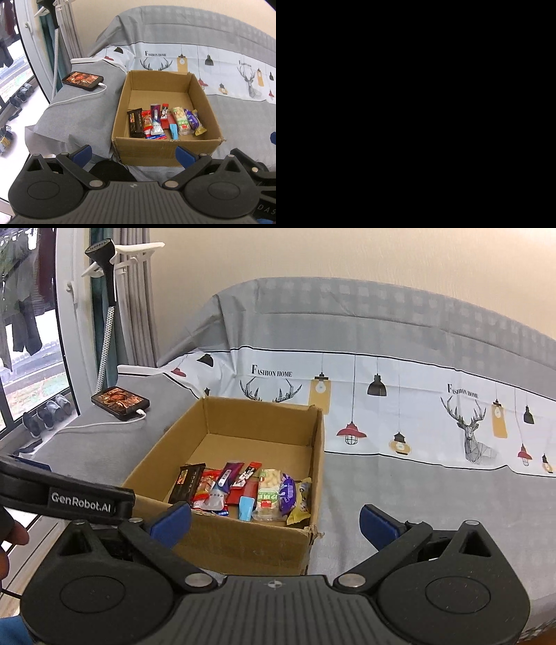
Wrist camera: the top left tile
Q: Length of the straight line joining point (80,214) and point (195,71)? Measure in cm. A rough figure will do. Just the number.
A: 76
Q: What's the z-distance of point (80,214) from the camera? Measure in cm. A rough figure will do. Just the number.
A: 4
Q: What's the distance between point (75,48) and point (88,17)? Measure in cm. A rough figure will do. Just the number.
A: 28
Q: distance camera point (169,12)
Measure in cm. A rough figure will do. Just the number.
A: 56
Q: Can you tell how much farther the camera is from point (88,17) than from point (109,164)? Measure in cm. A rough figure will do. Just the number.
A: 40
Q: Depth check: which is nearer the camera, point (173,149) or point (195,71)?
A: point (173,149)
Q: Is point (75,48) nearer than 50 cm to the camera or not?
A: No.
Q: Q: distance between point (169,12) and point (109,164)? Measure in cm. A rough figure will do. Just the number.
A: 82
